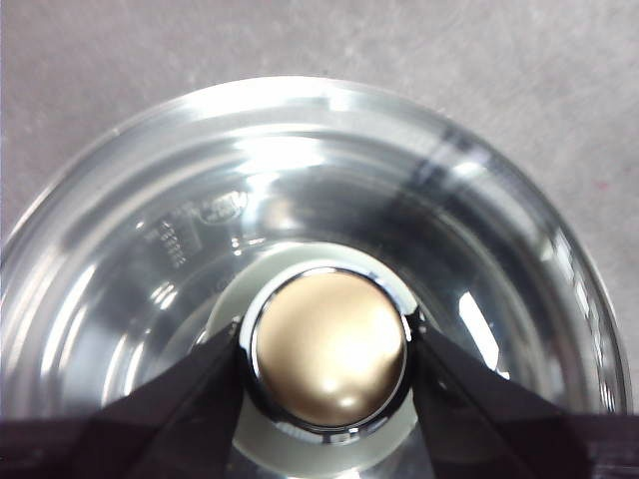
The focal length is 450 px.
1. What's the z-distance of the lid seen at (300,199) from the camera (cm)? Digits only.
21.2
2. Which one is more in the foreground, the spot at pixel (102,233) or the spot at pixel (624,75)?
spot at pixel (102,233)
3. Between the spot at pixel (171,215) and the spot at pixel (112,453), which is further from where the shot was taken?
spot at pixel (171,215)
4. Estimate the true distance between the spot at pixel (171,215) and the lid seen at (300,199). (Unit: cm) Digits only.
5.8
